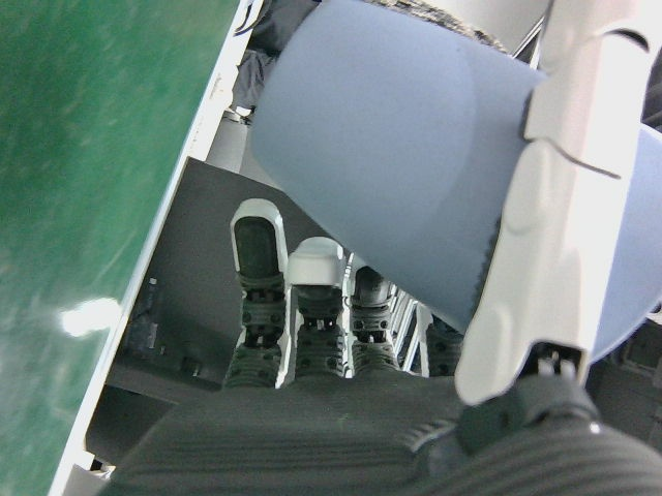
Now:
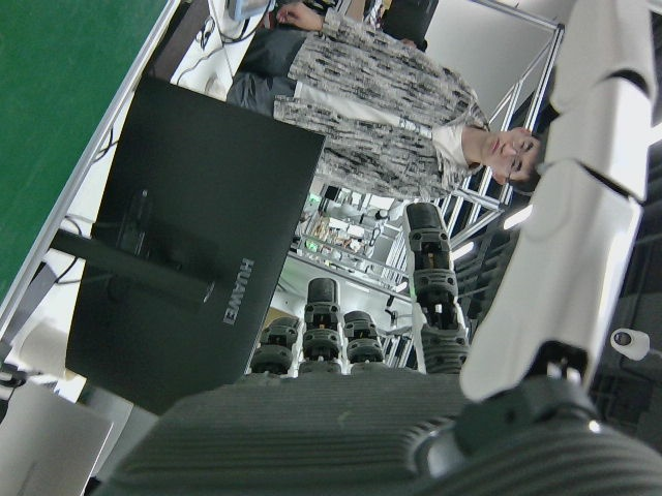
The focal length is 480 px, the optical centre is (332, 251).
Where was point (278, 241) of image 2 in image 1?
hidden
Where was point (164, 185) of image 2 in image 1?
[173, 272]
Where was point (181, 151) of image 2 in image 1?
[188, 234]
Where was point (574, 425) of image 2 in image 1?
on the gripper
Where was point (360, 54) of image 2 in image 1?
hidden
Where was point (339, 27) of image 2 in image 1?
out of view
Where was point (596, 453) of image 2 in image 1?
on the gripper
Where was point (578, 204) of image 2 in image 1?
moved
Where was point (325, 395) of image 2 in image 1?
on the gripper
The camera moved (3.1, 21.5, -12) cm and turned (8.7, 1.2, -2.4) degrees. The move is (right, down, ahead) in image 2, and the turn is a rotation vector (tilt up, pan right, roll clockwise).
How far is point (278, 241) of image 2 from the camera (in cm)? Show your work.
In image 1: hidden, so can't triangulate
Depth ≈ 70.5 cm
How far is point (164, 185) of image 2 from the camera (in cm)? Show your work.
In image 1: (173, 272)
Lens distortion: small
Corrected for the turn = (173, 272) rotated by (-8.7, -1.2, 2.4) degrees = (157, 339)
Disparity in y = 339 − 185 = 154 px
Pixels from centre = 339 − 251 = 88 px
Depth = (focal length × move down − pixels from centre × move ahead) / disparity = (480 × 21.5 − 88 × (-12)) / 154 = (10320 − (-1056)) / 154 = 11376 / 154 = 73.9 cm
